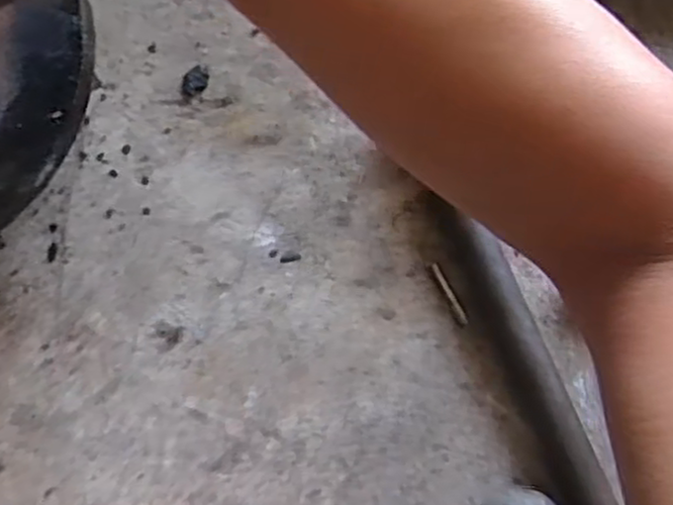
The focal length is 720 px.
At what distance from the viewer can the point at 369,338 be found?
0.570 m

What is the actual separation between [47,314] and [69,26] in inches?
8.77

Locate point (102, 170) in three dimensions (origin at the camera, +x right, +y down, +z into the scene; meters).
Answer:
(-0.179, -0.066, 0.599)

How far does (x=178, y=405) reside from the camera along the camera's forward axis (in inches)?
23.00

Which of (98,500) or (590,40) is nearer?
(590,40)

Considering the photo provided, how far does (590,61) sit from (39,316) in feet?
1.690

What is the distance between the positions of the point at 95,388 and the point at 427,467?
25.9 centimetres

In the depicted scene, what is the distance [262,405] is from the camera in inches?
22.73

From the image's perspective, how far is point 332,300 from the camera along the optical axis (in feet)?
1.891

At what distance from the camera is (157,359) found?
587 mm

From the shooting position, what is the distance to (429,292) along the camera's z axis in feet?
1.870

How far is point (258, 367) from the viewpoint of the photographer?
0.576 m

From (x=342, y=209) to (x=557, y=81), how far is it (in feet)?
1.329

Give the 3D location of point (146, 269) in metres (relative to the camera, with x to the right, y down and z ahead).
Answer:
(-0.143, 0.012, 0.593)

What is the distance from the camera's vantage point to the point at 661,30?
0.565 meters

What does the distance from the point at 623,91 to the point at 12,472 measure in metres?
0.548

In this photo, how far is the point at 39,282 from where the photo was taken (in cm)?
60.0

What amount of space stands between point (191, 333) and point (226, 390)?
2.02 inches

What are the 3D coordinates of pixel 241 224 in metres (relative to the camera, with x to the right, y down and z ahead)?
(-0.071, -0.023, 0.585)

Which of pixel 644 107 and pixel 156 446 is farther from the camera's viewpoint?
pixel 156 446

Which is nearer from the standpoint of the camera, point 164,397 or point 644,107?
point 644,107
